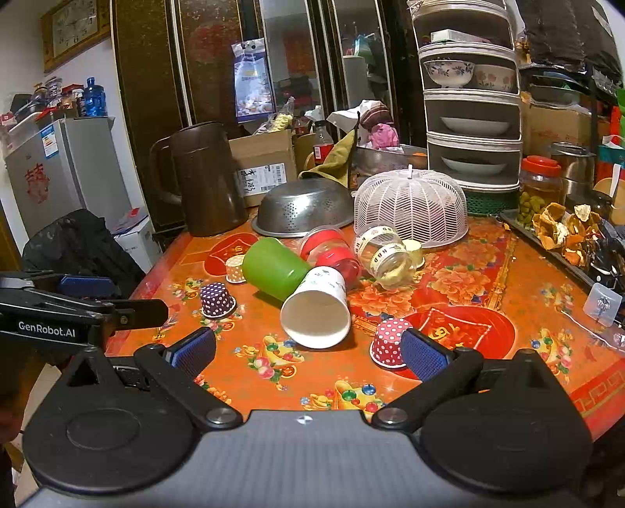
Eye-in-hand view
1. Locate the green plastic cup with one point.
(x=274, y=268)
